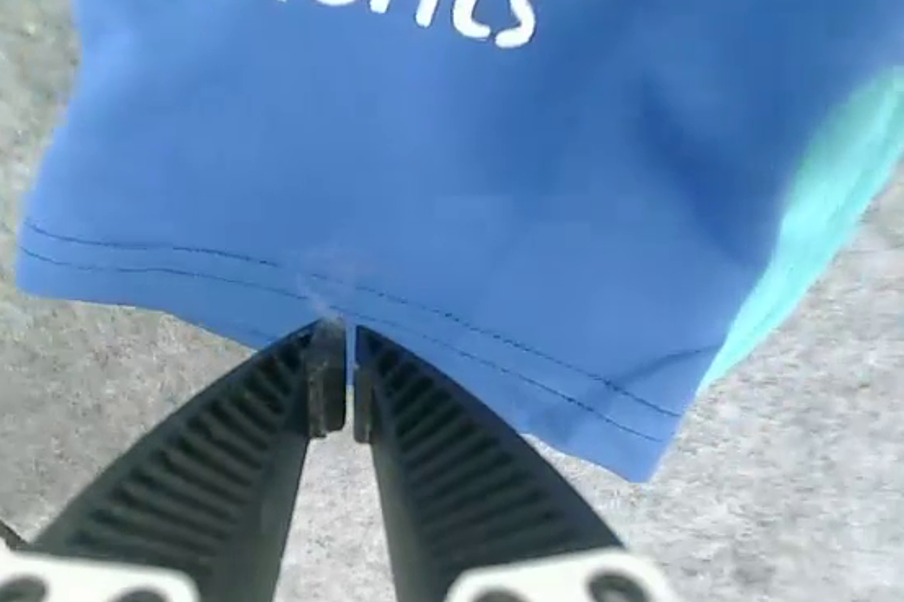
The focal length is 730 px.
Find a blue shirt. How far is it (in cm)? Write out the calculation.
Position in the image: (477, 95)
Endpoints: (46, 154), (802, 154)
Size in pixels = 802 - 46 = 756 px
True size ~ 14.2 cm
Depth = focal length * true size / size in pixels = 730 * 14.2 / 756 = 13.7 cm
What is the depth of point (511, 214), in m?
0.147
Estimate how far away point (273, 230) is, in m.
0.154
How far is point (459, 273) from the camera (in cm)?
15.5
